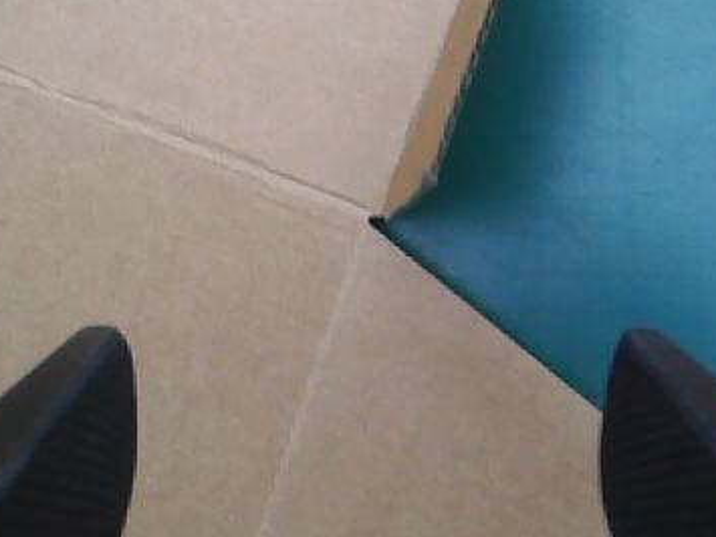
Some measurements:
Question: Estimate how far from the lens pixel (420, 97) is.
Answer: 271 millimeters

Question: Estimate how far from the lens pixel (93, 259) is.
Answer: 296 millimeters

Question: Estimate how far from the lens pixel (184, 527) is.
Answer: 284 millimeters

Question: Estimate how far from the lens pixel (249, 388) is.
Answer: 281 millimeters

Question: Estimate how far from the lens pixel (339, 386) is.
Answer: 274 millimeters

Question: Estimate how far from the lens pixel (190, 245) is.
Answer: 288 millimeters

